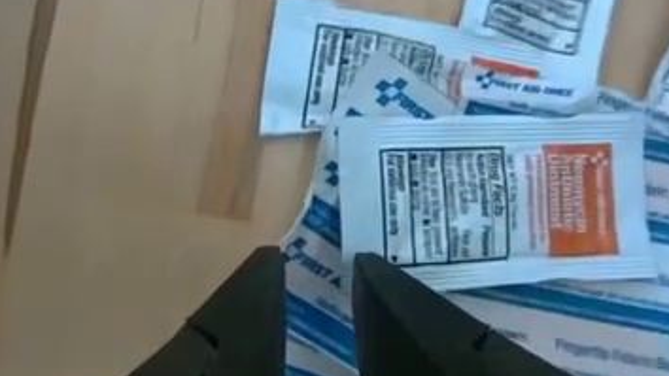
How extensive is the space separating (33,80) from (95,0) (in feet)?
0.06

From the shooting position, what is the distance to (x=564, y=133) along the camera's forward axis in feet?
0.42

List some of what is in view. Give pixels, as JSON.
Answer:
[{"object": "blue-striped packet", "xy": [511, 324]}]

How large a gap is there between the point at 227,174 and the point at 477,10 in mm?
60

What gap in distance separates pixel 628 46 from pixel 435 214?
57 mm

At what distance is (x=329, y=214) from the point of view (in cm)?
11.8

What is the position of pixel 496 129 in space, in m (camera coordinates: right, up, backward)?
(0.031, 0.012, -0.125)

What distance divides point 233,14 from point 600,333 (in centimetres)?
9.7

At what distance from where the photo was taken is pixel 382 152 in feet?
0.39

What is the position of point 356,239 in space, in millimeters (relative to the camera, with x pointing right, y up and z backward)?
(4, -10, -117)

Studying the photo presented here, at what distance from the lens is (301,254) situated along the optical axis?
0.12 m

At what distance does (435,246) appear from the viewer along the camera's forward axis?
0.391 ft

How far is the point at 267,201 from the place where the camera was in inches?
4.65

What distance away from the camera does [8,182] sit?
0.11 meters

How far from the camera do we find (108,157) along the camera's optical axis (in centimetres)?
11.1

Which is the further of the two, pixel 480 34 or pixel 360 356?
pixel 480 34

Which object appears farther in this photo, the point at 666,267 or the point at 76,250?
the point at 666,267
